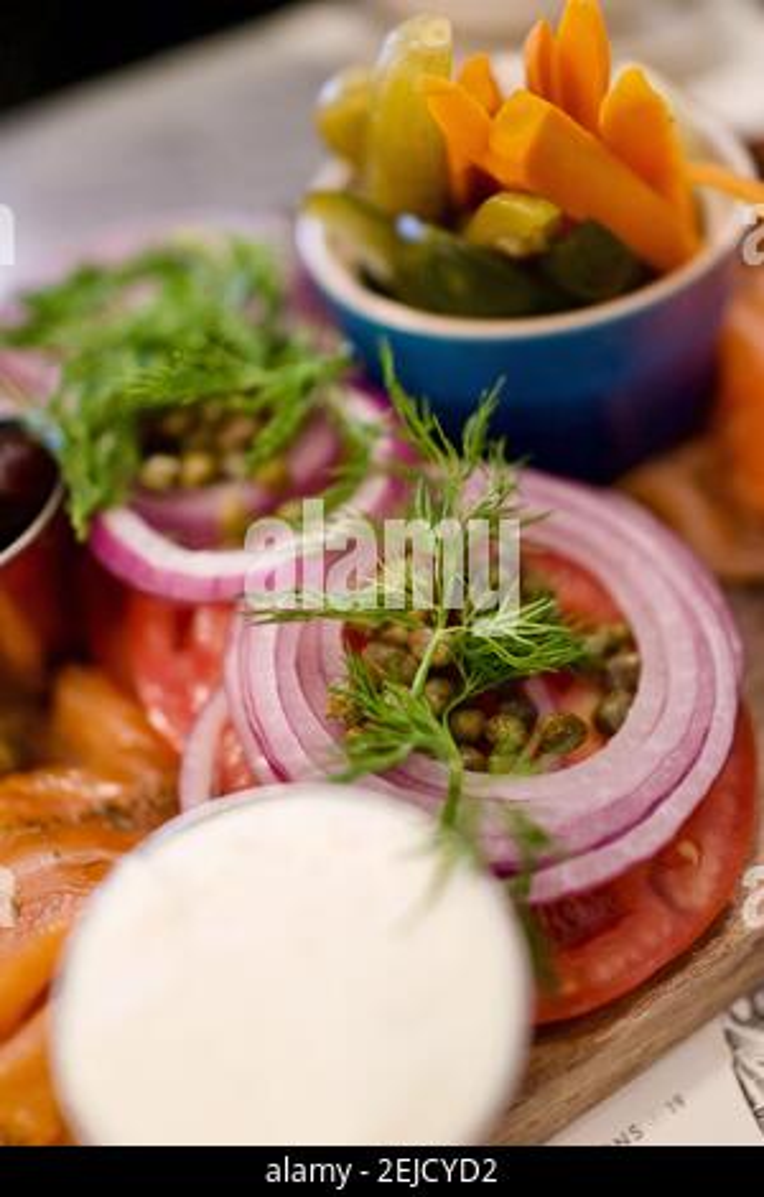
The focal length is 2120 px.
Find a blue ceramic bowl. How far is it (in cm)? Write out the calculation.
Position in the image: (561, 357)
Opposite edges: (357, 352), (714, 342)
Size in the image = sqrt((714 - 357)**2 + (352 - 342)**2) = 357 px
Real size ~ 6.4 cm
Distance from the camera = focal length * real size / size in the image = 2120 * 6.4 / 357 = 38.0 cm
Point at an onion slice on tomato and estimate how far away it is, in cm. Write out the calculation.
Position in the image: (594, 788)
Opposite edges: (238, 727), (737, 686)
Size in the image = sqrt((737 - 238)**2 + (727 - 686)**2) = 501 px
Real size ~ 7.9 cm
Distance from the camera = focal length * real size / size in the image = 2120 * 7.9 / 501 = 33.4 cm
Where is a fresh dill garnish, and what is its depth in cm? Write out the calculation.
Position in the image: (444, 625)
Opposite edges: (444, 834), (490, 396)
Size in the image = sqrt((490 - 444)**2 + (834 - 396)**2) = 440 px
Real size ~ 6.9 cm
Distance from the camera = focal length * real size / size in the image = 2120 * 6.9 / 440 = 33.2 cm
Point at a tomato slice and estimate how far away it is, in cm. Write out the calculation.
Position in the image: (174, 660)
Opposite edges: (174, 604), (176, 750)
Size in the image = sqrt((176 - 174)**2 + (750 - 604)**2) = 146 px
Real size ~ 2.5 cm
Distance from the camera = focal length * real size / size in the image = 2120 * 2.5 / 146 = 36.3 cm
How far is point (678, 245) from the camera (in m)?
0.37
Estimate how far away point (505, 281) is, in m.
0.37
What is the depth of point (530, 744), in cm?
33.2
